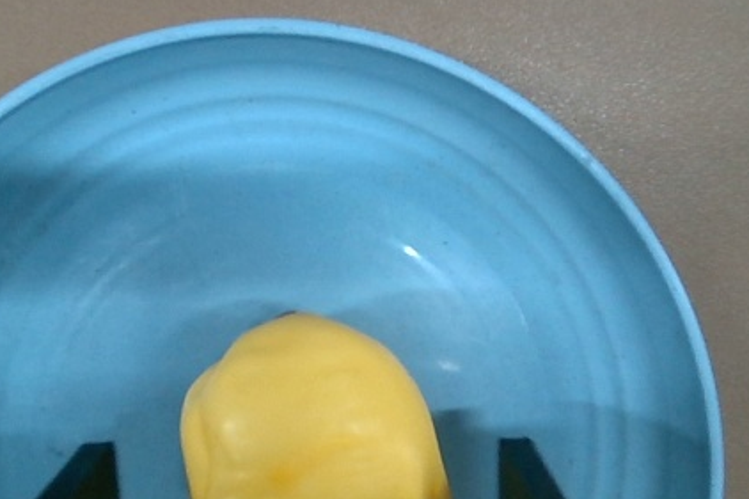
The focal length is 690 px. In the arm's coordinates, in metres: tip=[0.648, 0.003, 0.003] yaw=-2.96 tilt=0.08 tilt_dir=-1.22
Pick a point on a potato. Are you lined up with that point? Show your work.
Potato: pixel (316, 492)
Where the gripper would land: (308, 458)
Error right in the image ≈ 0.006 m
Error up in the image ≈ 0.014 m (measured in the arm's xy plane; from this camera angle, the point appears below the landing spot)
Image right, in the arm's axes = (cos(yaw), sin(yaw)) = (cos(-2.96), sin(-2.96)) = (-0.984, -0.181)
Image up, in the arm's axes = (-sin(yaw), cos(yaw)) = (0.181, -0.984)
Move = error right * image right + error up * image up = 0.006 * (-0.984, -0.181) + 0.014 * (0.181, -0.984) = (-0.003, -0.015) m
Goal = tip + move = (0.648, 0.003) + (-0.003, -0.015) = (0.645, -0.012) m
Length of the move = sqrt((-0.003)^2 + (-0.015)^2) = 0.015 m
Lined up (within 0.02 m)? 0.015 < 0.02, so yes
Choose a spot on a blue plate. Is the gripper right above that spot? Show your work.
Blue plate: pixel (48, 297)
Where the gripper would land: (308, 458)
Error right in the image ≈ -0.060 m
Error up in the image ≈ 0.040 m
Image right, in the arm's axes = (cos(yaw), sin(yaw)) = (cos(-2.96), sin(-2.96)) = (-0.984, -0.181)
Image up, in the arm's axes = (-sin(yaw), cos(yaw)) = (0.181, -0.984)
Move = error right * image right + error up * image up = -0.060 * (-0.984, -0.181) + 0.040 * (0.181, -0.984) = (0.066, -0.028) m
Goal = tip + move = (0.648, 0.003) + (0.066, -0.028) = (0.714, -0.025) m
Length of the move = sqrt(0.066^2 + (-0.028)^2) = 0.072 m
Lined up (within 0.02 m)? 0.072 >= 0.02, so no
